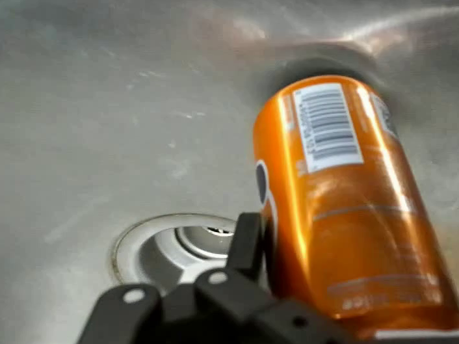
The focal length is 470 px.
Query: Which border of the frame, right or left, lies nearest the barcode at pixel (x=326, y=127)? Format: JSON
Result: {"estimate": "right"}
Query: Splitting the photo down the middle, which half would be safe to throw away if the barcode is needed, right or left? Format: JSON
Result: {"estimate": "left"}
